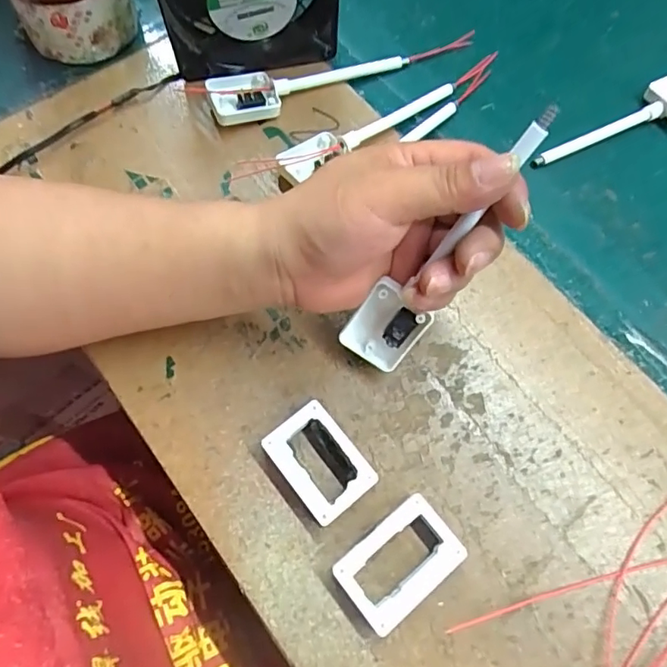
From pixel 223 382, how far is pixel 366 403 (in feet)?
0.28

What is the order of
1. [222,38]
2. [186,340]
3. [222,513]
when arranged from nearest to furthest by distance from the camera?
1. [222,513]
2. [186,340]
3. [222,38]

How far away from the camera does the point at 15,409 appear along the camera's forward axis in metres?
0.72

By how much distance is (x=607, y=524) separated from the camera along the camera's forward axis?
0.986ft

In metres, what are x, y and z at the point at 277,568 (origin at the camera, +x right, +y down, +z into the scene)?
(-0.030, 0.125, 0.289)

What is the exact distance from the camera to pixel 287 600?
0.931 ft

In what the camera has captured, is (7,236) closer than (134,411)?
Yes

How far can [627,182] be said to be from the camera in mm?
375

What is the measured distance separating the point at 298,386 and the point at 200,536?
165 millimetres

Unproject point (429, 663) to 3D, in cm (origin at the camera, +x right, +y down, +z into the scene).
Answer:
(4.9, 16.7, 27.8)

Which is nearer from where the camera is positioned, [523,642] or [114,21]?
[523,642]

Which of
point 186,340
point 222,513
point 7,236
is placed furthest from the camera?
point 186,340

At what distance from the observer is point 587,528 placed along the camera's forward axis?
0.30 meters

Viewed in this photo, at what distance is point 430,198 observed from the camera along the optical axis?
23.3 centimetres

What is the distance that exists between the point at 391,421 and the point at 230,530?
10.9 centimetres

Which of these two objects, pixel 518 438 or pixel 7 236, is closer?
pixel 7 236

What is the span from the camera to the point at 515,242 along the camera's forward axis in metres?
0.36

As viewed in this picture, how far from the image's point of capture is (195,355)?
326 mm

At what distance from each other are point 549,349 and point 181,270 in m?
0.23

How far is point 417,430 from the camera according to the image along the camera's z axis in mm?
315

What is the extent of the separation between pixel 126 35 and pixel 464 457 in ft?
1.28

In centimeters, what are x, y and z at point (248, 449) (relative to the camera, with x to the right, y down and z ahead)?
(-4.9, 6.6, 30.7)

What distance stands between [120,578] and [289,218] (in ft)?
0.83
